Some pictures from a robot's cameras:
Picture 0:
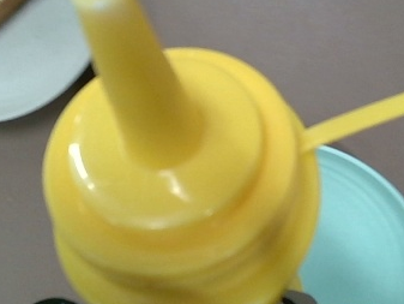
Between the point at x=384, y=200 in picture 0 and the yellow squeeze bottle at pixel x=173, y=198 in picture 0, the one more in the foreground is the yellow squeeze bottle at pixel x=173, y=198 in picture 0.
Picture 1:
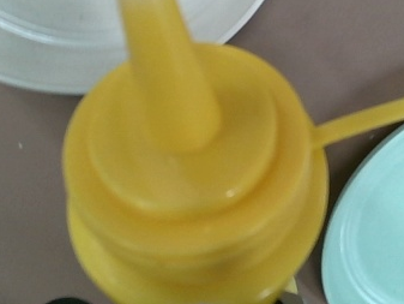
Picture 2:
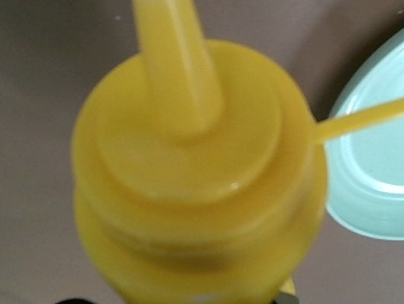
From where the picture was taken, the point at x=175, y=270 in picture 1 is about 8 cm away.
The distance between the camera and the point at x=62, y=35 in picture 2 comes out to 22 cm.
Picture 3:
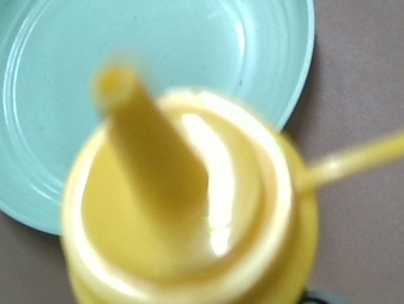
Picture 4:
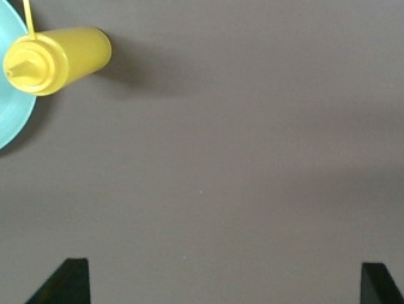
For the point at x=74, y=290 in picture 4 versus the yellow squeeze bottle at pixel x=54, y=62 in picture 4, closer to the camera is the point at x=74, y=290 in picture 4.
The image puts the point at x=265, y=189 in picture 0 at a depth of 8 cm.
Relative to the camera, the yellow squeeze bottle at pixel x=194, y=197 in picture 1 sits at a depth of 8 cm.
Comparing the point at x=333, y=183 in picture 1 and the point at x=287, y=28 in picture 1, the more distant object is the point at x=333, y=183 in picture 1.
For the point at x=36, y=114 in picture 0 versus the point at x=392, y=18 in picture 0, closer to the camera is the point at x=392, y=18 in picture 0.
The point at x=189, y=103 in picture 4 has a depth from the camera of 50 cm.
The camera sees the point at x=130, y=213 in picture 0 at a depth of 8 cm.
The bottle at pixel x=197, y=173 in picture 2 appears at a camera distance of 9 cm.
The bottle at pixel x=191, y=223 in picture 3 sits 11 cm from the camera.
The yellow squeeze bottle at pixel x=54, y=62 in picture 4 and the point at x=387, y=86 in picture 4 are 34 cm apart.
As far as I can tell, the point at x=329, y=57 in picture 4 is 48 cm from the camera.
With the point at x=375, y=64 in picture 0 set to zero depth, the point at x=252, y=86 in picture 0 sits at -21 cm.
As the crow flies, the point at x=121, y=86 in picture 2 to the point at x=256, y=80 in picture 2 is 3 cm.
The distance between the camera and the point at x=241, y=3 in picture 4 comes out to 47 cm.
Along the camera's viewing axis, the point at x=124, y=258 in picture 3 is 10 cm out.
